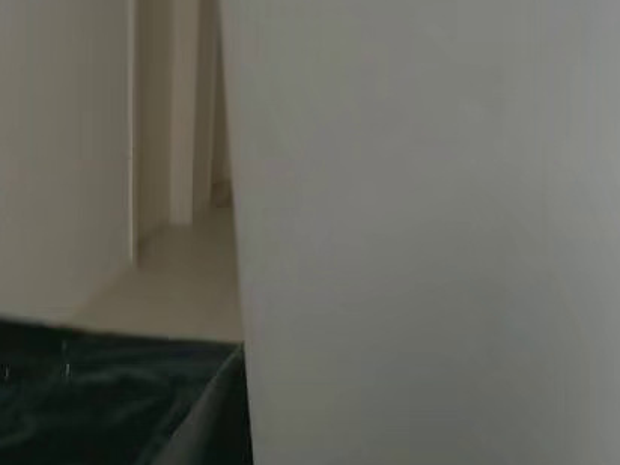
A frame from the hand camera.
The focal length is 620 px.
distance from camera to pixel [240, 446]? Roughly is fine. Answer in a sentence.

The distance from the camera to pixel [240, 446] is 3 in.

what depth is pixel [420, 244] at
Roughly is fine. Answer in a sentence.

Pixel [420, 244] lies at roughly 2 in from the camera.

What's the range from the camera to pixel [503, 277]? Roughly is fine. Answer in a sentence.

Pixel [503, 277] has a depth from the camera of 2 in.

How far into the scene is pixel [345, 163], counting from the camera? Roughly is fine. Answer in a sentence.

The camera is separated from pixel [345, 163] by 2 in.

